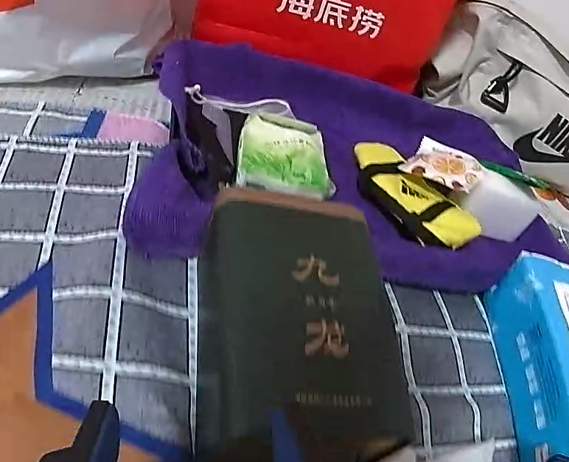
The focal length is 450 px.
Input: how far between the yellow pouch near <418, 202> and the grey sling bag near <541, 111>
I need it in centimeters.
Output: About 26.2 cm.
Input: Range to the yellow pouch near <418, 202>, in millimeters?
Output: The depth is 322 mm.
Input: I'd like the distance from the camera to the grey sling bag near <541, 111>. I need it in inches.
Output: Approximately 17.5 in.
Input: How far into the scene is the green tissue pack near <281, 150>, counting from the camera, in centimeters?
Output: The depth is 28.7 cm.
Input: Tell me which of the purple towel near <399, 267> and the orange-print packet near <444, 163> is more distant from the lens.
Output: The orange-print packet is the more distant one.
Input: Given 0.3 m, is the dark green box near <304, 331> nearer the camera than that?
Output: Yes.
